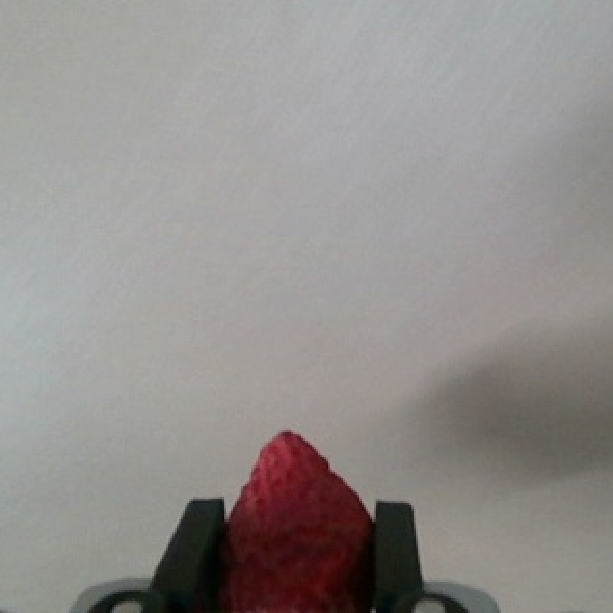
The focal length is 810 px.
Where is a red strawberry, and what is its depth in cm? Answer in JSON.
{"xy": [298, 549], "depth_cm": 13.9}
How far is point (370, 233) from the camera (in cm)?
21.1
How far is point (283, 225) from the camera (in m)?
0.220
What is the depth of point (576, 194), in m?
0.189
